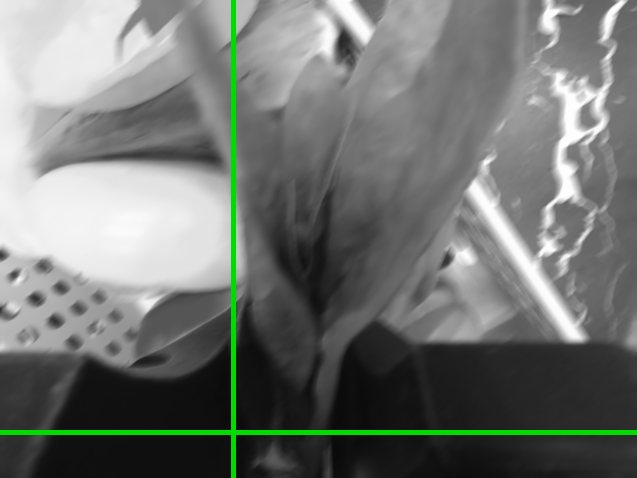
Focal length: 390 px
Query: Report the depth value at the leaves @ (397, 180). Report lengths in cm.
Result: 8.9 cm.
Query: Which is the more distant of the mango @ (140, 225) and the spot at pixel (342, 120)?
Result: The mango @ (140, 225).
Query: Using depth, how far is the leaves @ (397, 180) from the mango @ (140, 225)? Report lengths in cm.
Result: 11.6 cm.
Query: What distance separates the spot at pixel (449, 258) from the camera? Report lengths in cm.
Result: 20.7 cm.
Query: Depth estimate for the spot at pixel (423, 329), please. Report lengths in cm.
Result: 17.8 cm.
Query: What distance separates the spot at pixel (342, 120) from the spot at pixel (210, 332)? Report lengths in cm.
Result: 6.3 cm.
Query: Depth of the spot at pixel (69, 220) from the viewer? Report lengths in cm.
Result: 16.1 cm.
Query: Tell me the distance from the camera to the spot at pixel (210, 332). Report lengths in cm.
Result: 9.0 cm.
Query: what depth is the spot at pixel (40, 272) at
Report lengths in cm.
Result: 21.3 cm.
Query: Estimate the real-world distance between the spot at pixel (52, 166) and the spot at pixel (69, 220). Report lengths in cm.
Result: 3.3 cm.
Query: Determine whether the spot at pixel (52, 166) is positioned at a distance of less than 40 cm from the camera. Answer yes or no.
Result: Yes.
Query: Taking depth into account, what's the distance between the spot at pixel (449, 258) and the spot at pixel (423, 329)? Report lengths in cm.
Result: 4.7 cm.
